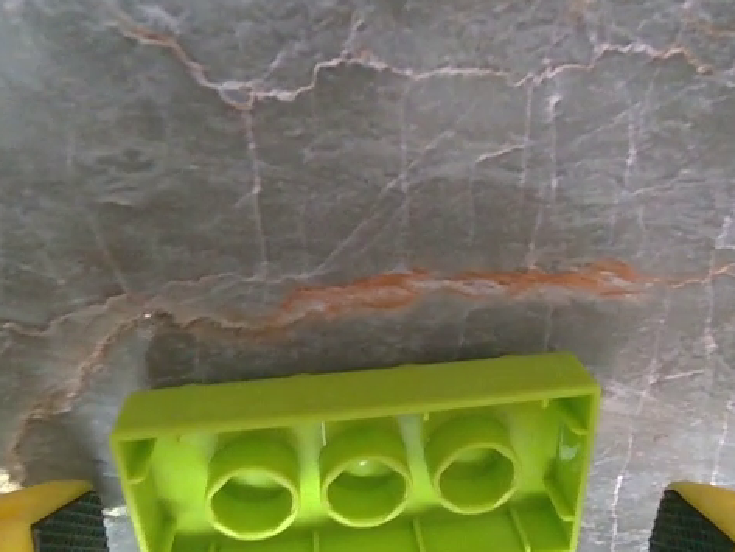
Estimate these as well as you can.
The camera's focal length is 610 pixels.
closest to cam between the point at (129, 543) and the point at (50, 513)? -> The point at (50, 513) is closer.
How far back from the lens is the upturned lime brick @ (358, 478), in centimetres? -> The camera is 9.0 centimeters from the upturned lime brick @ (358, 478).
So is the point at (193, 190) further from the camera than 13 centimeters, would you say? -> Nope.
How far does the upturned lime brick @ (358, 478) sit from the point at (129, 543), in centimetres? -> Around 4.2 centimeters, point to point.
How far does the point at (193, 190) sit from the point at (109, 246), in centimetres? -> Best guess: 1.4 centimeters.
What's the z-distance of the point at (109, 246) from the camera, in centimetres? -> Close to 7.9 centimeters.
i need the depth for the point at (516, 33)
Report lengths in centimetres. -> 7.3 centimeters or so.
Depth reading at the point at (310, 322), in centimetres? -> Close to 8.7 centimeters.
